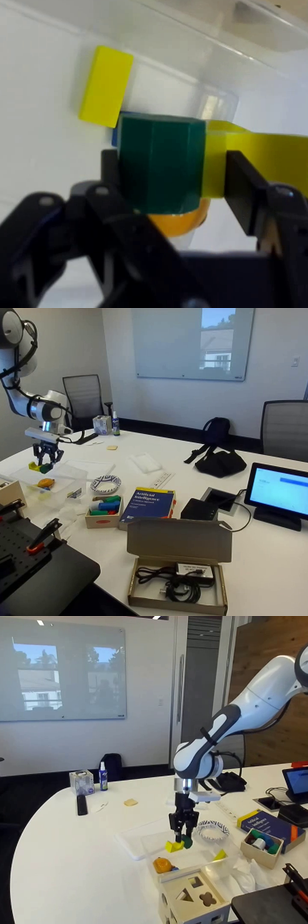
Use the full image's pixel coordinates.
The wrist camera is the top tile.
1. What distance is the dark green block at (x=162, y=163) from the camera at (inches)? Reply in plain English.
Seen from the camera, the dark green block at (x=162, y=163) lies at a depth of 5.9 inches.
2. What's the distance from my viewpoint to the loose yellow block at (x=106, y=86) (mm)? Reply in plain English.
The estimated depth of the loose yellow block at (x=106, y=86) from the camera is 282 millimeters.
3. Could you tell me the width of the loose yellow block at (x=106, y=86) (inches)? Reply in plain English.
In reality, the loose yellow block at (x=106, y=86) is 1.2 inches wide.
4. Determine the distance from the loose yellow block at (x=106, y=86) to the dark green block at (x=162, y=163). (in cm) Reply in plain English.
The 3D distance between the loose yellow block at (x=106, y=86) and the dark green block at (x=162, y=163) comes to 14.3 centimeters.
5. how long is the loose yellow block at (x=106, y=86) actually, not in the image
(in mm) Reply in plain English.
Lengthwise, the loose yellow block at (x=106, y=86) comes in at around 60 millimeters.
